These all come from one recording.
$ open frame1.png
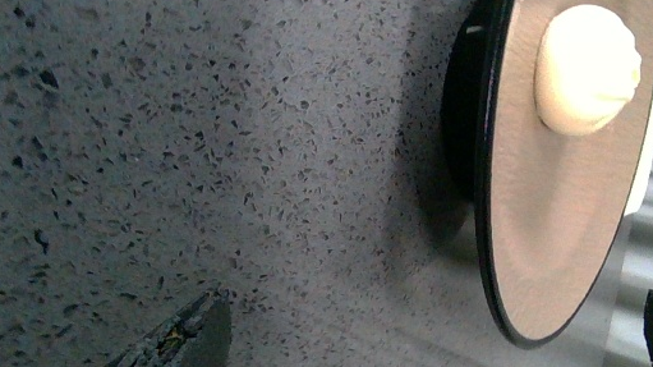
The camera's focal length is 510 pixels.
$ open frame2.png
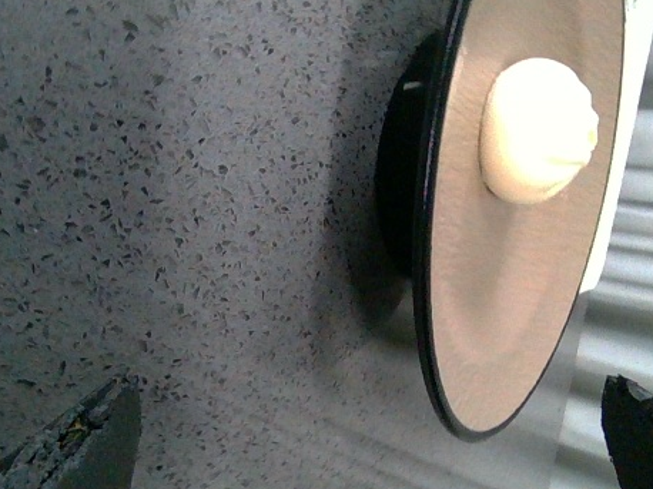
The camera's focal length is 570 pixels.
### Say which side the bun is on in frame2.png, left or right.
Right.

